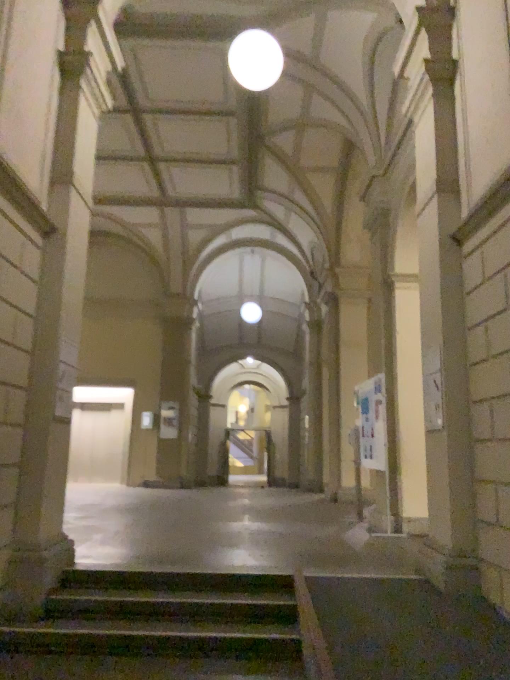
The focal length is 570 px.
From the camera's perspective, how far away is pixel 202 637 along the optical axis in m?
3.82

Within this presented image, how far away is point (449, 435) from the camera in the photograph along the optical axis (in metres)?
4.43

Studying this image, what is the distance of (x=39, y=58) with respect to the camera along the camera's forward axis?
4.36 m

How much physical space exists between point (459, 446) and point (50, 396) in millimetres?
3172

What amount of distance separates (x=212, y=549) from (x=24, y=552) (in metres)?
1.59

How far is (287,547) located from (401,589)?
1223 millimetres

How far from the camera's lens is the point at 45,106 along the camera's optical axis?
15.1 ft

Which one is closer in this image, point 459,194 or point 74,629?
point 74,629

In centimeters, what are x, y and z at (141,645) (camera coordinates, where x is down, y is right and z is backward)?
(207, -75, -376)

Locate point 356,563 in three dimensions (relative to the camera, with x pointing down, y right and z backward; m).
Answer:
(1.82, 0.80, -4.47)

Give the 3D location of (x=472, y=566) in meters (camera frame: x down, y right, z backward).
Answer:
(1.68, 1.58, -4.09)

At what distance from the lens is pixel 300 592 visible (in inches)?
152

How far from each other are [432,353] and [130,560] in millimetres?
3056

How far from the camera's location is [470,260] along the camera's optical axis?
14.2 feet

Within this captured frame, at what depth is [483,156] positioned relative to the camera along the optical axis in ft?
14.1

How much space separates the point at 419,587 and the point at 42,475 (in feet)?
9.40

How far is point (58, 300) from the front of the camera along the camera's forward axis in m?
4.56

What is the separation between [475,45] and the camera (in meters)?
4.22

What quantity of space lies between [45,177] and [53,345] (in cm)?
139
